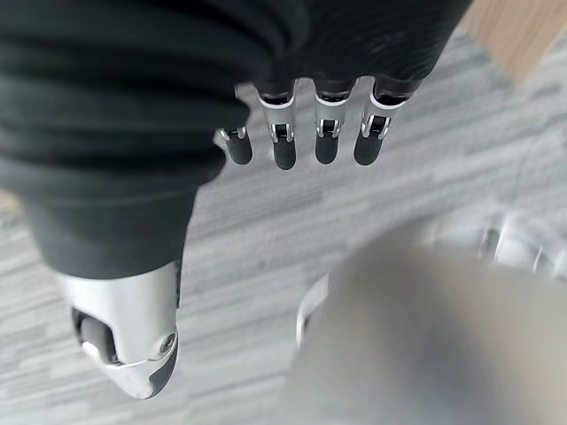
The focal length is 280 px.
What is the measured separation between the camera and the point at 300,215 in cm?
65.1

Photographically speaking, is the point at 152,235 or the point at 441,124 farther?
the point at 441,124

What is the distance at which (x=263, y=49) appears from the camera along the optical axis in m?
0.063

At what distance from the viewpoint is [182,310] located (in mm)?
679

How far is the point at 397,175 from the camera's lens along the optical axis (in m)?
0.615

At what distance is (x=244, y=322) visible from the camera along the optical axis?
2.082 ft

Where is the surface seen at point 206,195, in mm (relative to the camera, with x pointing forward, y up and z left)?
(722, 78, 162)

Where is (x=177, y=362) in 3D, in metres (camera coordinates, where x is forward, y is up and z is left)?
(0.657, -0.321, 0.215)

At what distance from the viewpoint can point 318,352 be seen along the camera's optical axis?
5.40 inches

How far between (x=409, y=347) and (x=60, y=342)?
91.4cm

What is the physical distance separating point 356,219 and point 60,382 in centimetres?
85.4

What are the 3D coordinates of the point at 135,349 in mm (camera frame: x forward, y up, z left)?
(76, -34, 36)

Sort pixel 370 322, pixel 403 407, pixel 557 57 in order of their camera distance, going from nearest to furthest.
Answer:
pixel 403 407 → pixel 370 322 → pixel 557 57

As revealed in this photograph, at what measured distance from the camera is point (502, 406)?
4.43 inches

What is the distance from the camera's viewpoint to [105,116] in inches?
1.94

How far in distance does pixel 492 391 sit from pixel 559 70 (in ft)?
2.609

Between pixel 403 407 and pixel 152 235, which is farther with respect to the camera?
pixel 403 407

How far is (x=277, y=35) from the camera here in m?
0.063

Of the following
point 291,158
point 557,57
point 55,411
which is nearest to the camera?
point 291,158

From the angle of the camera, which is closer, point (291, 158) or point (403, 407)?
point (403, 407)

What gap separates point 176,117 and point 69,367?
3.037ft

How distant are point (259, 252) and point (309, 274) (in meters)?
0.128

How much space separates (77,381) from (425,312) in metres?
0.884
